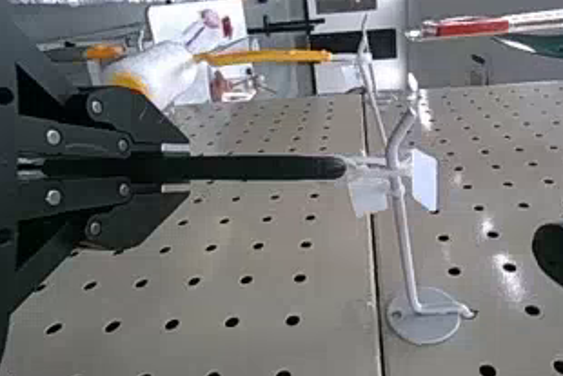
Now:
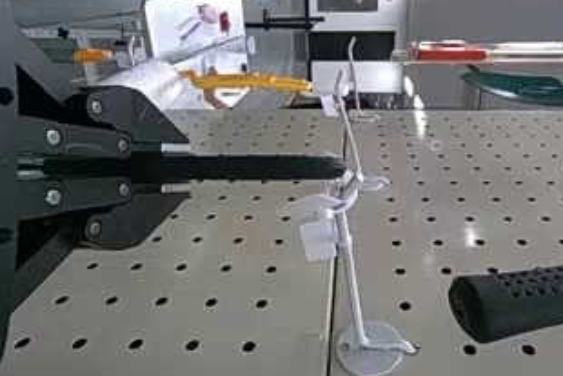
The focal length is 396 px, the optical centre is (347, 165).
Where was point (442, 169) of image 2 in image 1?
[470, 140]
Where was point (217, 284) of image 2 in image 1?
[250, 262]
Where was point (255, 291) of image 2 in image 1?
[291, 266]
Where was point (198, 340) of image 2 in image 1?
[238, 317]
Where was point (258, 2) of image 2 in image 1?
[258, 8]
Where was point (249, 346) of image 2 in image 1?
[293, 319]
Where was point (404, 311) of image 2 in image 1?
[453, 276]
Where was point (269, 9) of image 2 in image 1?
[269, 14]
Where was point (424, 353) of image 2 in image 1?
[481, 317]
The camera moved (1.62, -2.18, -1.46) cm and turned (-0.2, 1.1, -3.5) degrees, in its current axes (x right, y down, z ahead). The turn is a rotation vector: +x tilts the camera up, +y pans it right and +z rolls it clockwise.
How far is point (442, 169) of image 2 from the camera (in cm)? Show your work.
In image 1: (470, 140)
Lens distortion: small
Without the rotation = (470, 140) rotated by (0.2, -1.1, 3.5) degrees = (463, 146)
Shift in y = 146 − 169 = -23 px
Pixels from centre = 146 − 165 = -19 px
Depth = (focal length × move down − pixels from centre × move ahead) ÷ shift = (396 × (-2.18) − (-19) × (-1.46)) ÷ (-23) = (-863.28 − 27.74) ÷ (-23) = -891.02 ÷ (-23) = 38.7 cm
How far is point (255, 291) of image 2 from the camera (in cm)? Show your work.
In image 1: (291, 266)
Lens distortion: small
Without the rotation = (291, 266) rotated by (0.2, -1.1, 3.5) degrees = (277, 261)
Shift in y = 261 − 291 = -30 px
Pixels from centre = 261 − 165 = 96 px
Depth = (focal length × move down − pixels from centre × move ahead) ÷ shift = (396 × (-2.18) − 96 × (-1.46)) ÷ (-30) = (-863.28 − (-140.16)) ÷ (-30) = -723.12 ÷ (-30) = 24.1 cm
